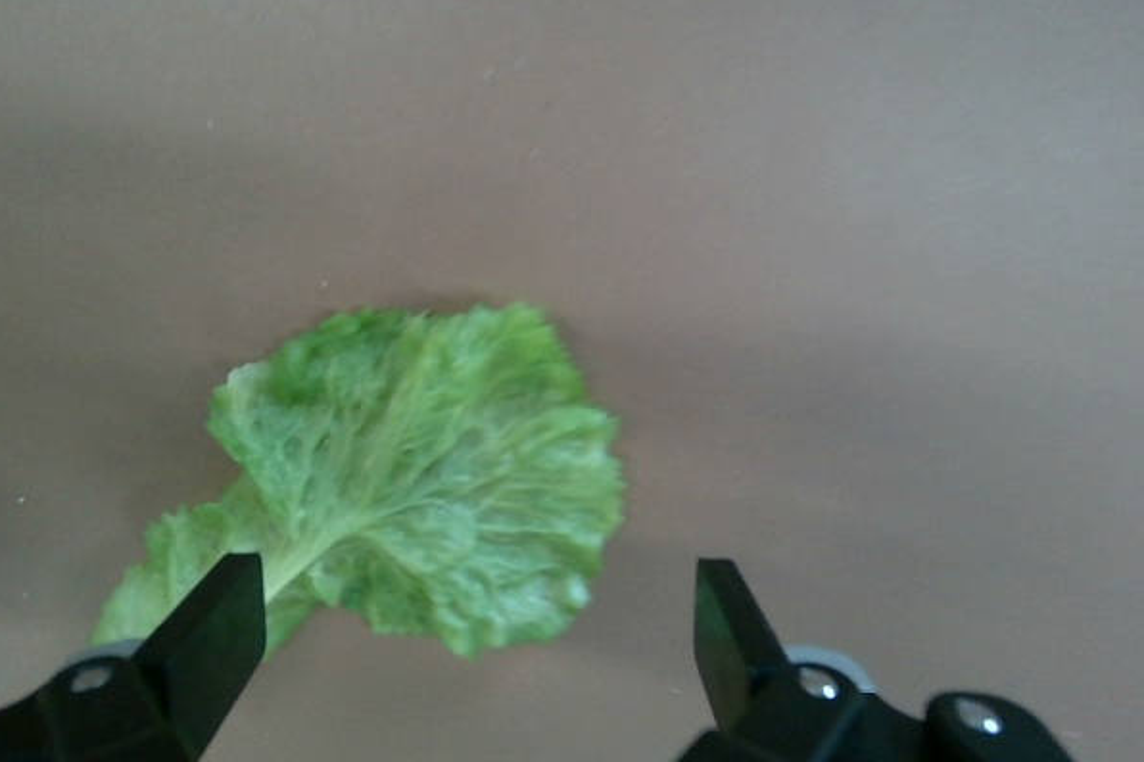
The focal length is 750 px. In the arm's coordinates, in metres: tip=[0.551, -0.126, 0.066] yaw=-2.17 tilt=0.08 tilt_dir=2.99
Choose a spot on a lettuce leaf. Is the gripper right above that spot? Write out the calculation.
Lettuce leaf: pixel (429, 484)
Where the gripper would land: (489, 475)
Offset right in the picture ≈ -0.017 m
Offset up in the picture ≈ -0.001 m
Picture right, in the arm's axes = (cos(yaw), sin(yaw)) = (cos(-2.17), sin(-2.17)) = (-0.564, -0.826)
Picture up, in the arm's axes = (-sin(yaw), cos(yaw)) = (0.826, -0.564)
Move = offset right * picture right + offset up * picture up = -0.017 * (-0.564, -0.826) + (-0.001) * (0.826, -0.564) = (0.009, 0.015) m
New position = tip + move = (0.551, -0.126) + (0.009, 0.015) = (0.560, -0.111) m
Length of the move = sqrt(0.009^2 + 0.015^2) = 0.017 m
Lined up (within 0.02 m)? 0.017 < 0.02, so yes
